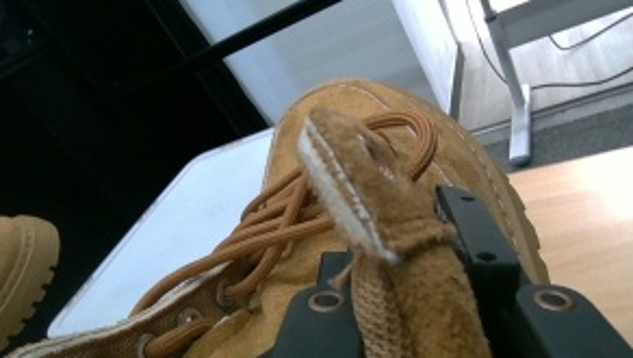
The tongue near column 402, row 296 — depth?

2.7 inches

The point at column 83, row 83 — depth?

61.2 inches

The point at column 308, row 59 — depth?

74.1 inches

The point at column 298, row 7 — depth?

45.9 inches

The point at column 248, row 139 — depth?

21.5 inches

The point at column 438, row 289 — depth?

2.7 inches

